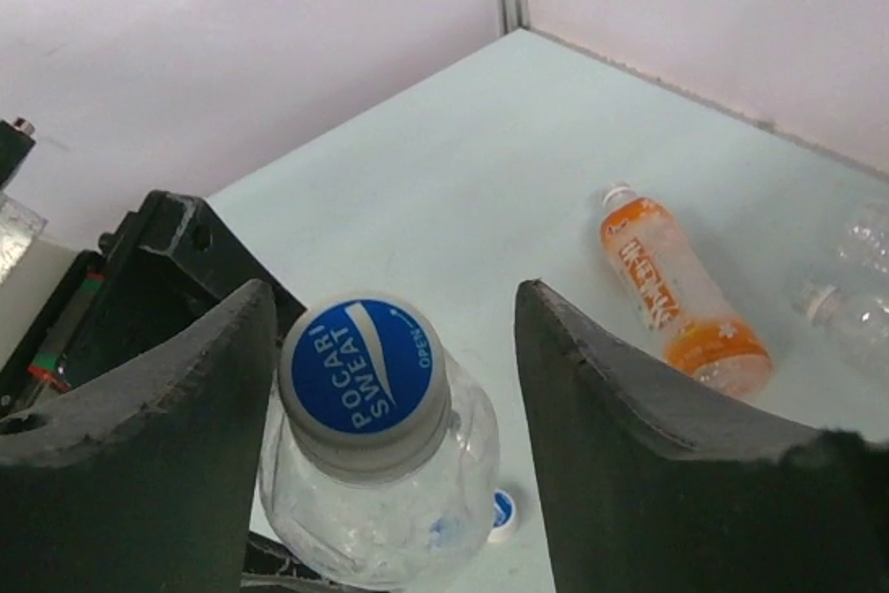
(1) Tell me: right or left, which way does the orange-labelled bottle at [706, 337] have to move to be centred across the width of the photo?
Solution: Left.
(2) So to get the white cap at [363, 373] to the orange-labelled bottle at [706, 337], are we moving it closer to the camera or farther from the camera?
Solution: Farther.
(3) Direction check: does moving the white cap at [363, 373] to the orange-labelled bottle at [706, 337] mean going left or right in the image?
Solution: Right.
(4) The gripper's maximum opening is 1.4 centimeters. Is the white cap at [363, 373] narrow enough to go between the fingers? (yes/no)
Solution: No.
